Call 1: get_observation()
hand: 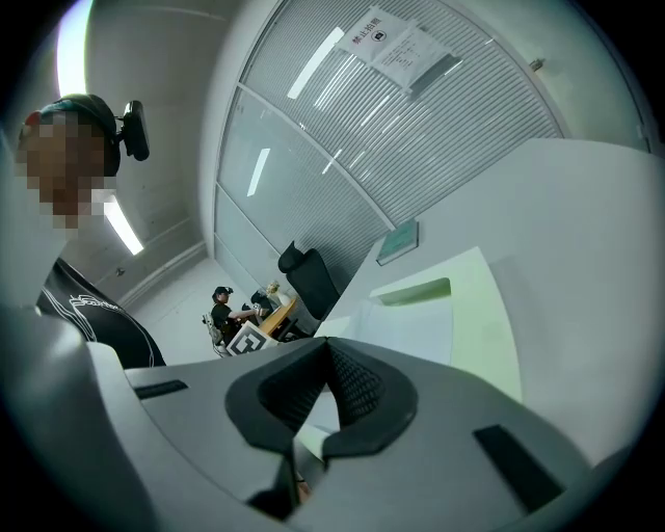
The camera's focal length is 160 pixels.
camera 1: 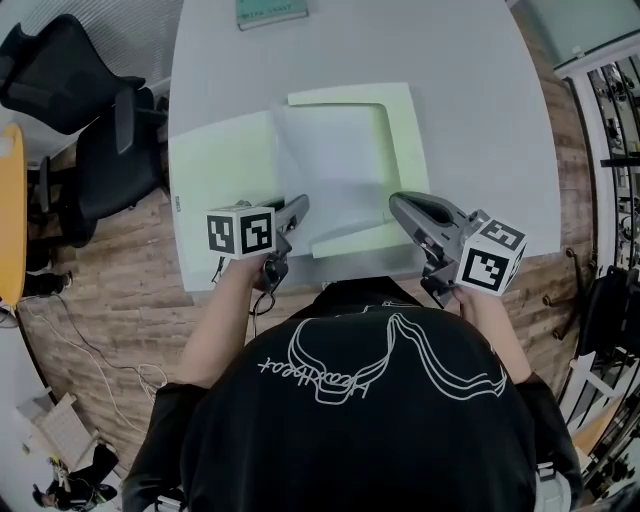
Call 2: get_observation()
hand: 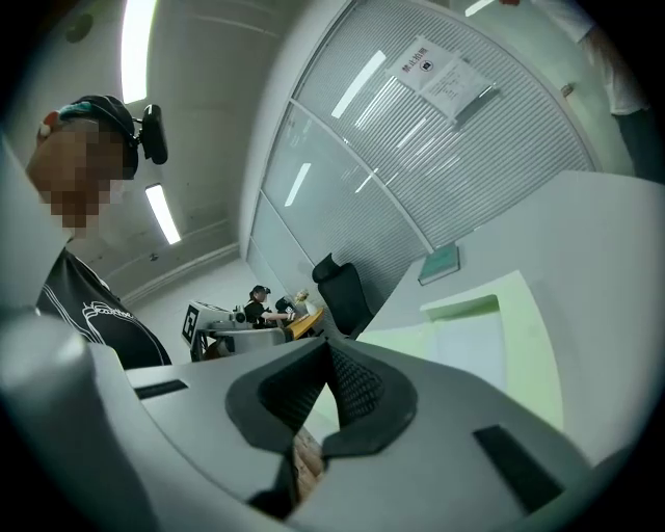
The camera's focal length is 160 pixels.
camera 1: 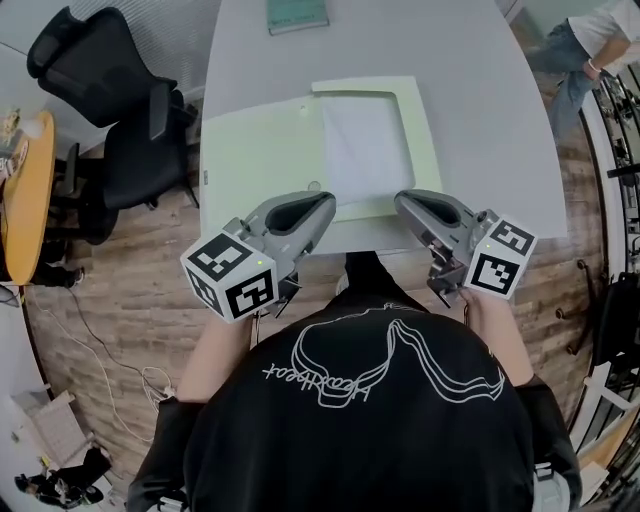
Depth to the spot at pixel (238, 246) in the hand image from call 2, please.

3461 millimetres.

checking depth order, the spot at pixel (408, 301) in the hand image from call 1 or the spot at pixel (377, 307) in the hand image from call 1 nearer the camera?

The spot at pixel (408, 301) in the hand image from call 1.

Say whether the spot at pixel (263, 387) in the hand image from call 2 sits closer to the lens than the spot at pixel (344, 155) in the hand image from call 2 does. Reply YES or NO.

YES.

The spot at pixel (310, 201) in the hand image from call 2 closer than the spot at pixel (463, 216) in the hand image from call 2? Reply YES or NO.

NO.

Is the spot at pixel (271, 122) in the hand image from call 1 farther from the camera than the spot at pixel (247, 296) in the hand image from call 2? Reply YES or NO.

NO.

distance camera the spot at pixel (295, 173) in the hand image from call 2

1333 millimetres.

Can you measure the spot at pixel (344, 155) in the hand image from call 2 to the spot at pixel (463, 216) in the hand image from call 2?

843 millimetres.

